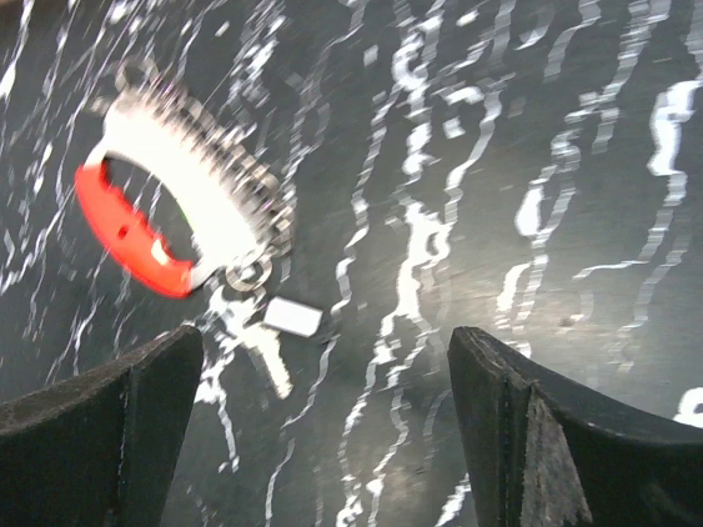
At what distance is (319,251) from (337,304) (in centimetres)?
3.2

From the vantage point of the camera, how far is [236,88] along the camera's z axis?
31.2 cm

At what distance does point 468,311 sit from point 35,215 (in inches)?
11.35

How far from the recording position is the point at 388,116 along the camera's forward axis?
0.288 metres

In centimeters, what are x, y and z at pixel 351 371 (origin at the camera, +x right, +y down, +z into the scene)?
(0.0, 5.9, 26.7)

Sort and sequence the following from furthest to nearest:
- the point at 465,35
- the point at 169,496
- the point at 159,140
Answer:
the point at 159,140
the point at 465,35
the point at 169,496

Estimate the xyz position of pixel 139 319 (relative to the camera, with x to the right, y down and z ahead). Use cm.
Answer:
(-13.0, 3.4, 29.9)

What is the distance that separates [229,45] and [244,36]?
0.037 feet

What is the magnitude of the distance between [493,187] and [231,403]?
190 millimetres

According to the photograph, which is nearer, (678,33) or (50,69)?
(678,33)

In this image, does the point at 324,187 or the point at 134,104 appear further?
the point at 134,104

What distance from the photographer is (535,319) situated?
25.2 cm

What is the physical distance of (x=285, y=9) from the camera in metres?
0.314

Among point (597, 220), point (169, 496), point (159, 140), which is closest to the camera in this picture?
point (169, 496)

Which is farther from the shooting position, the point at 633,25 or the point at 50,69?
the point at 50,69

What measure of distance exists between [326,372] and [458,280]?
0.088 meters

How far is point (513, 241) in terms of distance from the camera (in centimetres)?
26.1

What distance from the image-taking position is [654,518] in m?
0.057

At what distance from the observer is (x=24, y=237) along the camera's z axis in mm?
327

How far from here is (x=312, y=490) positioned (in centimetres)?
26.1

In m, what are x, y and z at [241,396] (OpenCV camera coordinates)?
(-0.063, 0.076, 0.277)

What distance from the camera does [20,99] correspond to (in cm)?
34.7

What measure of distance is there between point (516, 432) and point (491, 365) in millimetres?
18
